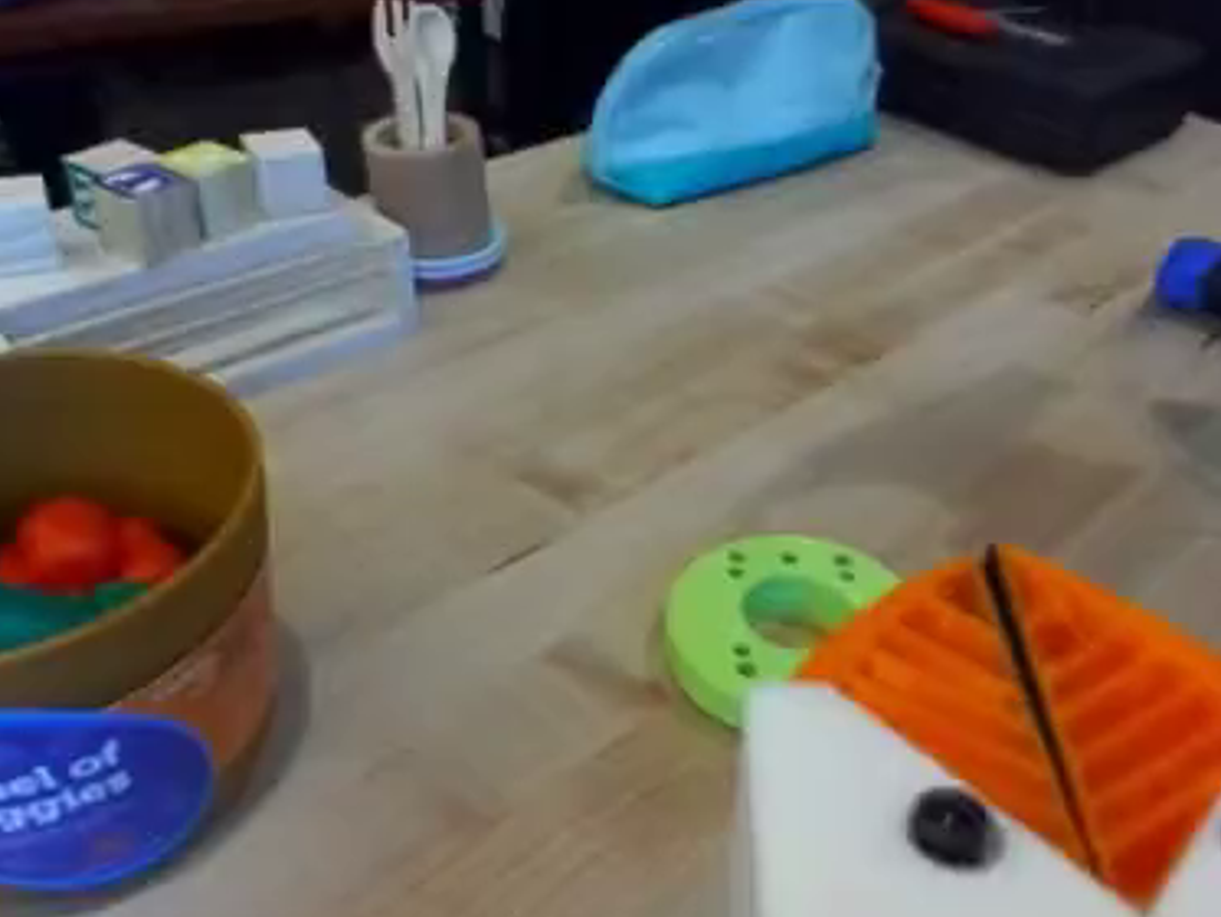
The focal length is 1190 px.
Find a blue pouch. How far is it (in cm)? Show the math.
Location: (738, 103)
Endpoints: (707, 9), (752, 180)
Span in pixels = √((752 - 707)² + (180 - 9)²) = 177 px
Physical span ≈ 10.0 cm
Depth = focal length × physical span / span in pixels = 1190 × 10.0 / 177 = 67.2 cm
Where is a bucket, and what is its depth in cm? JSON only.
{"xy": [11, 794], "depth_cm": 27.9}
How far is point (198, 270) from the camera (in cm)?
50.8
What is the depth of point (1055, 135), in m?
0.784
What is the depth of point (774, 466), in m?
0.506
